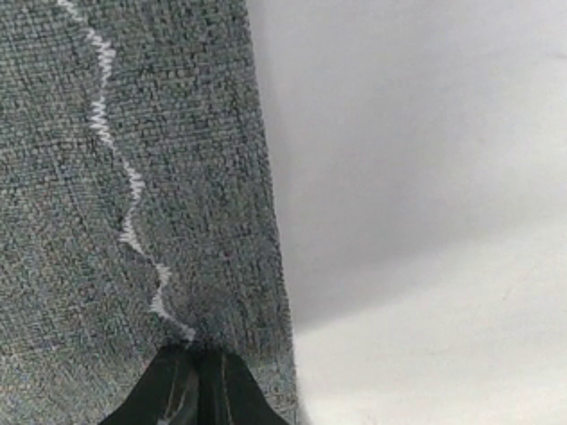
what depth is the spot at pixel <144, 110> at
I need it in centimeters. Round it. Roughly 11 centimeters from the viewpoint.
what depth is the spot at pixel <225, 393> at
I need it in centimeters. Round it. Roughly 11 centimeters from the viewpoint.
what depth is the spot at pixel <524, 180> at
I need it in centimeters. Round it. Roughly 13 centimeters from the viewpoint.
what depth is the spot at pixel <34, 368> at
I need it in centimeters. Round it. Roughly 14 centimeters from the viewpoint.
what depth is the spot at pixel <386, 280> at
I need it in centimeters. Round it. Roughly 14 centimeters from the viewpoint.
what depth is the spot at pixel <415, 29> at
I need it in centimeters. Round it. Roughly 11 centimeters from the viewpoint.
